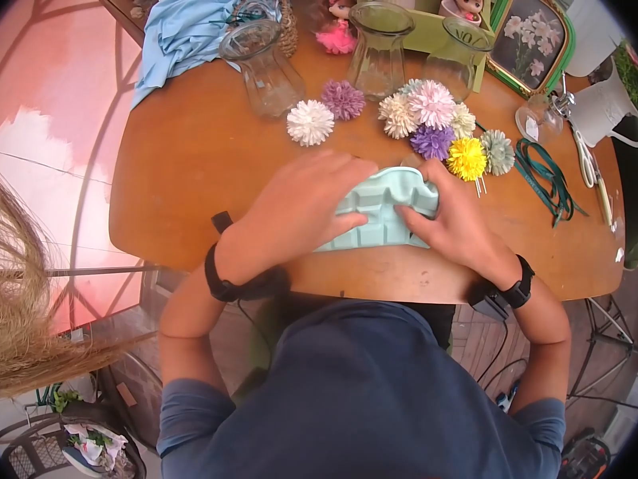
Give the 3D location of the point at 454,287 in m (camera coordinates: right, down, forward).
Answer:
(0.191, 0.067, 0.305)

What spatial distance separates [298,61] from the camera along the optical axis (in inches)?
13.75

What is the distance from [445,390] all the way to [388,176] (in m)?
0.252

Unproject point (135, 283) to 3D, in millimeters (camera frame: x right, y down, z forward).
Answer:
(-1134, 271, 1195)

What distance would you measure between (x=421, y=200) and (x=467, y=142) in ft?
0.448

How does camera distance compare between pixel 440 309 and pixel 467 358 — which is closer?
pixel 440 309

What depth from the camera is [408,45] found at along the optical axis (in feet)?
0.838

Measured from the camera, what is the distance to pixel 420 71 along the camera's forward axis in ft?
0.907

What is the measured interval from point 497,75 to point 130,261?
1749 millimetres

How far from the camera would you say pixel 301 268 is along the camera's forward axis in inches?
12.78

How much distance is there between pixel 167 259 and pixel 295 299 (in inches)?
11.33

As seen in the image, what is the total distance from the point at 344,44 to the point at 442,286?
40.5 centimetres

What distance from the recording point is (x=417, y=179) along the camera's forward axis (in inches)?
8.61

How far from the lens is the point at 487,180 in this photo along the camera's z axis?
302 millimetres

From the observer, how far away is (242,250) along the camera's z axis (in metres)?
0.221

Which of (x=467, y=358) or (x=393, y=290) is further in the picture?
(x=467, y=358)

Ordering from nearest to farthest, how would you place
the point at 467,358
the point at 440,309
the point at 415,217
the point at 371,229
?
the point at 415,217 → the point at 371,229 → the point at 440,309 → the point at 467,358

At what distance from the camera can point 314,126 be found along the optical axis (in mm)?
298

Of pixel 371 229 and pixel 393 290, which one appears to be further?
pixel 393 290

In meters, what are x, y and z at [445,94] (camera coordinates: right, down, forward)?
(0.160, -0.181, 0.240)

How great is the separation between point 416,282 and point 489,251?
114mm

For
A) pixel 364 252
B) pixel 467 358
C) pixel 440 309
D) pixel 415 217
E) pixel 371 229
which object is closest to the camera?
pixel 415 217

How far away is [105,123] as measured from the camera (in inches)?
24.78
